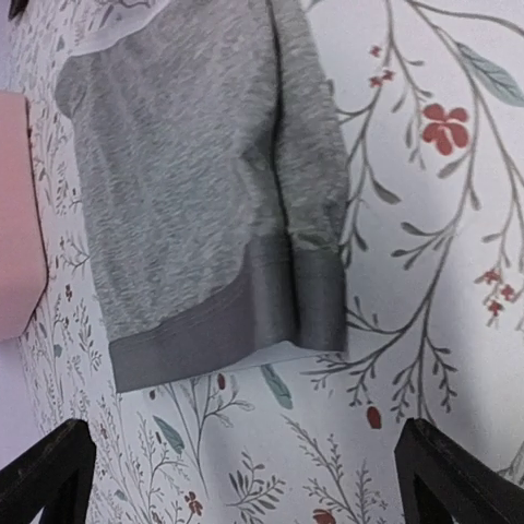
Seen from the camera, does the cloth @ (210, 147) appear farther or closer than the pink tray @ (1, 250)?
=> closer
From the camera's view, does the gripper sit left or right of the pink tray @ (1, 250)?
=> right
State whether the cloth @ (210, 147) lies to the right or left of the pink tray @ (1, 250) as seen in the image.
=> right
Toward the pink tray @ (1, 250), does the cloth @ (210, 147) need to move up or down in the image?
=> down
